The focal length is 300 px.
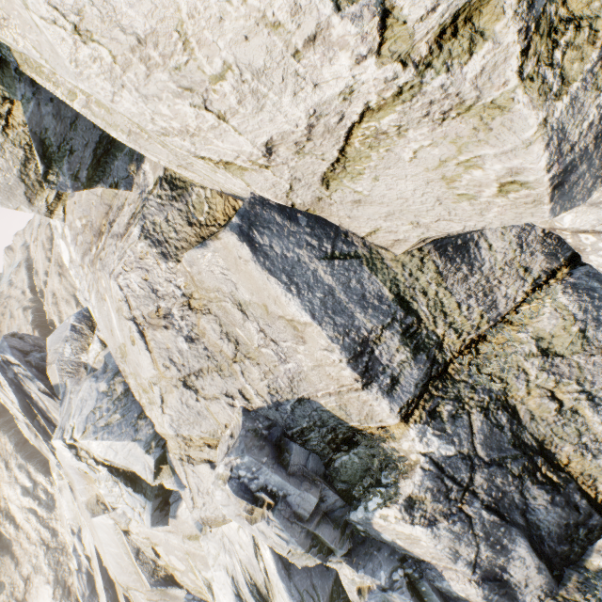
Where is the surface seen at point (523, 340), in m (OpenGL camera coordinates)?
(4.20, -0.76, -5.69)

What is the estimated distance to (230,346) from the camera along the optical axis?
765 centimetres

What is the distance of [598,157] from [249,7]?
374 centimetres

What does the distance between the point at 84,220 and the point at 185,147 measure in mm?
6957

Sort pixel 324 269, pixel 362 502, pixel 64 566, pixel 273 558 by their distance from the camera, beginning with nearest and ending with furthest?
1. pixel 324 269
2. pixel 362 502
3. pixel 273 558
4. pixel 64 566

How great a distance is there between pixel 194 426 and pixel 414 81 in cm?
939

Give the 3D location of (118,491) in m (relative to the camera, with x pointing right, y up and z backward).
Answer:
(-6.68, -7.00, -11.05)

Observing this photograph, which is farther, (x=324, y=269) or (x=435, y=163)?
(x=324, y=269)

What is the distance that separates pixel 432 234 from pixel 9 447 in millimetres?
33351

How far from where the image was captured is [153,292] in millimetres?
8047

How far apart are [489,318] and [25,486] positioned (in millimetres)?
31177

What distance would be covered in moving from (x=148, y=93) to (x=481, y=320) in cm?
651

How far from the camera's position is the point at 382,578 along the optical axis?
23.5ft

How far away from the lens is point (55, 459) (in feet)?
53.3

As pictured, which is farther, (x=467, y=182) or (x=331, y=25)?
(x=467, y=182)

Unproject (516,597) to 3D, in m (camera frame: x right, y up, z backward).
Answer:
(4.66, -6.41, -6.50)

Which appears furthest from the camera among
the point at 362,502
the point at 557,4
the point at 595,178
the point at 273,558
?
the point at 273,558

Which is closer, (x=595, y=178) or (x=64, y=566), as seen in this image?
(x=595, y=178)

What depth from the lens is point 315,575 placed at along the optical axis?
834 cm

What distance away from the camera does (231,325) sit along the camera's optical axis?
735 centimetres

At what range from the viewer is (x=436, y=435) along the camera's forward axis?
20.2 ft

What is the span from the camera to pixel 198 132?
4.38 m

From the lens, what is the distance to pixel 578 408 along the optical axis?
579cm
